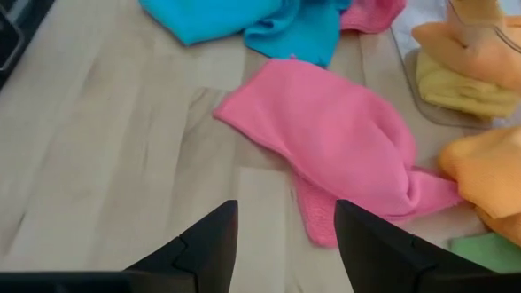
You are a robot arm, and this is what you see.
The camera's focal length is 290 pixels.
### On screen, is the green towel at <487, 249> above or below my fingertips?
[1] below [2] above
1

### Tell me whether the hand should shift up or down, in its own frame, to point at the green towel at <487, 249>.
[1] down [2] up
1

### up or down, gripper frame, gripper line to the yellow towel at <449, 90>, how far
1.9 centimeters up

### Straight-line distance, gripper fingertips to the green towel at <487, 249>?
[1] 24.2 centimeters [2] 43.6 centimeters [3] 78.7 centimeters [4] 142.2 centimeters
1

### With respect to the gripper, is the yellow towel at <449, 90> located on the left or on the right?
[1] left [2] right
2

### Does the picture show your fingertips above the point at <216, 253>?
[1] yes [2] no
1

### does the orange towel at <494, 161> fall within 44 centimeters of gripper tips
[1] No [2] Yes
2

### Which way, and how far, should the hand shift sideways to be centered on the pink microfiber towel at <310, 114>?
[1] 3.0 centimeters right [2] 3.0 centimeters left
1

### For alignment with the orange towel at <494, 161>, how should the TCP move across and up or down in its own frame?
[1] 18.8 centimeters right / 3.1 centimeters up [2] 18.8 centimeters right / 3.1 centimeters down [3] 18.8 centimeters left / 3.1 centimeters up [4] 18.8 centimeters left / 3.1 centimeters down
2

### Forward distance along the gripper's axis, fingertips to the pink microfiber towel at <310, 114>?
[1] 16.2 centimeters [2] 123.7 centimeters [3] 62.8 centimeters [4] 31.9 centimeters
1

